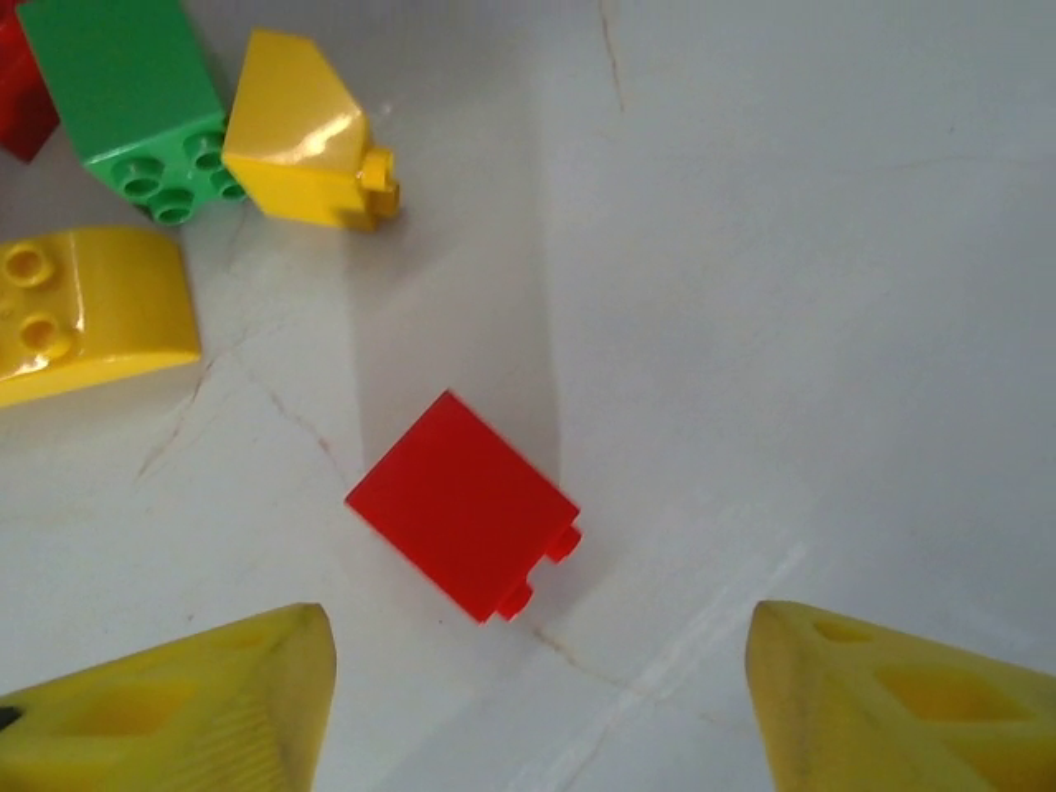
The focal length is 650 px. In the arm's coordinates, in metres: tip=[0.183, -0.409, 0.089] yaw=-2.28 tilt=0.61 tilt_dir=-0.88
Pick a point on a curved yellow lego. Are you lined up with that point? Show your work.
Curved yellow lego: at (83, 314)
Where the gripper would land if lowered straight down: (515, 593)
Gap right in the image: about -0.095 m
Gap up in the image: about 0.060 m
Image right, in the arm's axes = (cos(yaw), sin(yaw)) = (cos(-2.28), sin(-2.28)) = (-0.651, -0.759)
Image up, in the arm's axes = (-sin(yaw), cos(yaw)) = (0.759, -0.651)
Move = gap right * image right + gap up * image up = -0.095 * (-0.651, -0.759) + 0.060 * (0.759, -0.651) = (0.107, 0.033) m
Goal = tip + move = (0.183, -0.409) + (0.107, 0.033) = (0.290, -0.376) m
Length of the move = sqrt(0.107^2 + 0.033^2) = 0.112 m
Lined up (within 0.02 m)? 0.112 >= 0.02, so no
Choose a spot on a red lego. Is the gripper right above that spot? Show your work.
Red lego: at (462, 525)
Where the gripper would land if lowered straight down: (515, 593)
Gap right in the image: about -0.011 m
Gap up in the image: about 0.014 m
Image right, in the arm's axes = (cos(yaw), sin(yaw)) = (cos(-2.28), sin(-2.28)) = (-0.651, -0.759)
Image up, in the arm's axes = (-sin(yaw), cos(yaw)) = (0.759, -0.651)
Move = gap right * image right + gap up * image up = -0.011 * (-0.651, -0.759) + 0.014 * (0.759, -0.651) = (0.018, -0.001) m
Goal = tip + move = (0.183, -0.409) + (0.018, -0.001) = (0.201, -0.410) m
Length of the move = sqrt(0.018^2 + (-0.001)^2) = 0.018 m
Lined up (within 0.02 m)? 0.018 < 0.02, so yes
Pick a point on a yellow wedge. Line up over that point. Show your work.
Yellow wedge: at (306, 132)
Where the gripper would land if lowered straight down: (515, 593)
Gap right in the image: about -0.046 m
Gap up in the image: about 0.098 m
Image right, in the arm's axes = (cos(yaw), sin(yaw)) = (cos(-2.28), sin(-2.28)) = (-0.651, -0.759)
Image up, in the arm's axes = (-sin(yaw), cos(yaw)) = (0.759, -0.651)
Move = gap right * image right + gap up * image up = -0.046 * (-0.651, -0.759) + 0.098 * (0.759, -0.651) = (0.104, -0.029) m
Goal = tip + move = (0.183, -0.409) + (0.104, -0.029) = (0.287, -0.438) m
Length of the move = sqrt(0.104^2 + (-0.029)^2) = 0.108 m
Lined up before the move (within 0.02 m)? 0.108 >= 0.02, so no
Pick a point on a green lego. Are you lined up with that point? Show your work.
Green lego: at (141, 99)
Where the gripper would land if lowered straight down: (515, 593)
Gap right in the image: about -0.081 m
Gap up in the image: about 0.105 m
Image right, in the arm's axes = (cos(yaw), sin(yaw)) = (cos(-2.28), sin(-2.28)) = (-0.651, -0.759)
Image up, in the arm's axes = (-sin(yaw), cos(yaw)) = (0.759, -0.651)
Move = gap right * image right + gap up * image up = -0.081 * (-0.651, -0.759) + 0.105 * (0.759, -0.651) = (0.132, -0.007) m
Goal = tip + move = (0.183, -0.409) + (0.132, -0.007) = (0.315, -0.416) m
Length of the move = sqrt(0.132^2 + (-0.007)^2) = 0.132 m
Lined up (within 0.02 m)? 0.132 >= 0.02, so no
